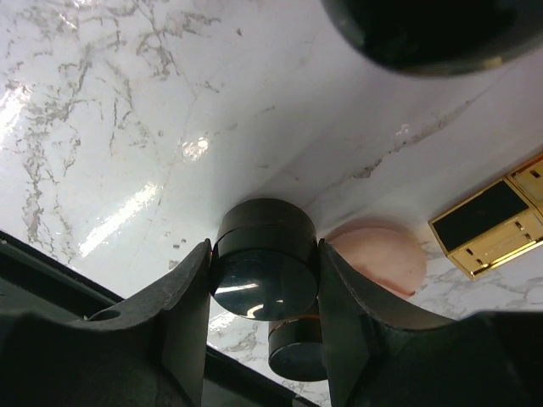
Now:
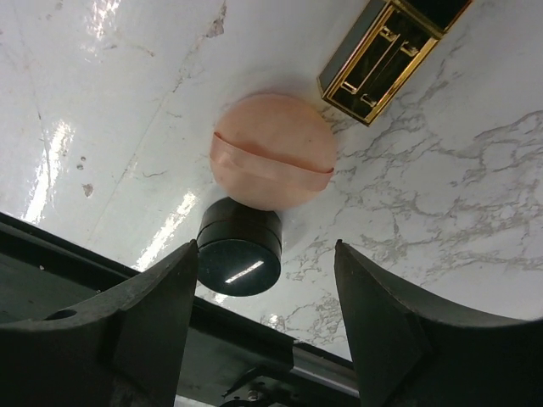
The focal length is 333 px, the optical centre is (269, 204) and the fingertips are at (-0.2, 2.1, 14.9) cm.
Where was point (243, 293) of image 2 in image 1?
[296, 379]
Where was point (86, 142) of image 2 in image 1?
[193, 229]
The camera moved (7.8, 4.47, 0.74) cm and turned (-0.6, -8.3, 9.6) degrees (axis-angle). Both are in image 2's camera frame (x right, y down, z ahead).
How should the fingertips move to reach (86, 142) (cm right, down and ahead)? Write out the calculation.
Match in image 1: (193, 229)
Lens distortion: small
With the camera's turn undone = (193, 229) rotated by (0.6, 8.3, -9.6) degrees = (247, 233)
Shift in x = 247 − 86 = 161 px
Pixels from centre = 247 − 269 = -22 px
Depth = (focal length × move right − pixels from centre × move ahead) ÷ shift = (333 × 7.8 − (-22) × 0.74) ÷ 161 = (2597.4 − (-16.28)) ÷ 161 = 2613.68 ÷ 161 = 16.2 cm
Right of the camera ≈ -9.0 cm
Down from the camera ≈ -3.1 cm
Offset = (right, down, depth) − fingertips = (-9.0, -3.1, 16.2) − (-0.2, 2.1, 14.9) = (-8.8, -5.2, 1.3) cm
Is that point where the fingertips would close? no
